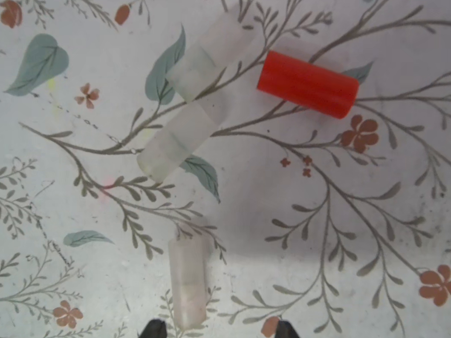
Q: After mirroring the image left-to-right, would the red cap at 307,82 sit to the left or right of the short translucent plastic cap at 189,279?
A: Left.
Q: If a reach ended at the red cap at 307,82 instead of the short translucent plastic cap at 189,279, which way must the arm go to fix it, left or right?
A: Left.
